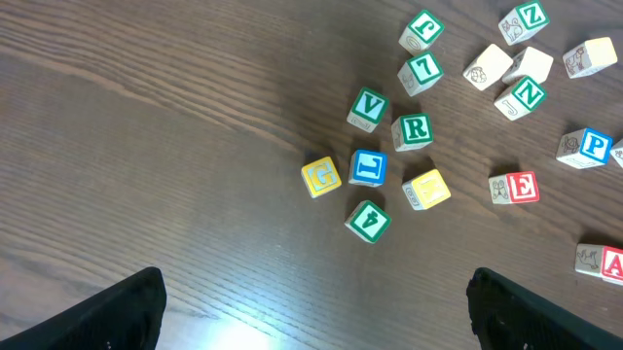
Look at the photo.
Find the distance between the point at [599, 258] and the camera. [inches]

12.1 in

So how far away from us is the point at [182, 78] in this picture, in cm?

34.1 cm

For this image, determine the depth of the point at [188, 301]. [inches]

12.2 in

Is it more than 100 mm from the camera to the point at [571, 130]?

yes

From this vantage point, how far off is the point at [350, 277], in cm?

32.0 cm

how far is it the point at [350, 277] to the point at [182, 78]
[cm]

27.7 cm

